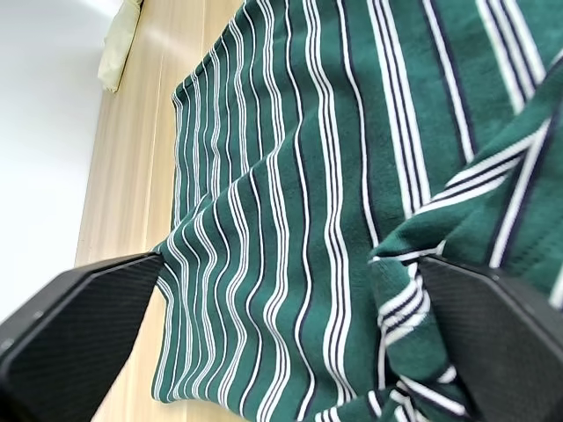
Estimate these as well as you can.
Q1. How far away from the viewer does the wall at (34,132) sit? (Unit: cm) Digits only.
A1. 61.4

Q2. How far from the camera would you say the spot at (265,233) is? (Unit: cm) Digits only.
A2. 14.5

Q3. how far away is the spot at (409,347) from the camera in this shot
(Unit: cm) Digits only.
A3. 8.0

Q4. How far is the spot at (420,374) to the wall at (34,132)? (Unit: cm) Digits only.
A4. 86.5

